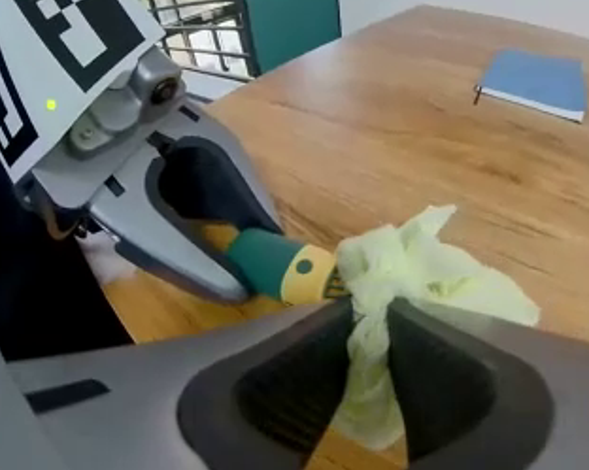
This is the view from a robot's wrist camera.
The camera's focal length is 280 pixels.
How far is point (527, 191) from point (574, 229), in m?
0.052 metres
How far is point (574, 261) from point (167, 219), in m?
0.266 metres
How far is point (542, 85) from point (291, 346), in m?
0.441 metres
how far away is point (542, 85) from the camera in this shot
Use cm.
25.7 centimetres
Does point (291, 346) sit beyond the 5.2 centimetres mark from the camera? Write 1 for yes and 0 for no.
1
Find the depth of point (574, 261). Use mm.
148 millimetres
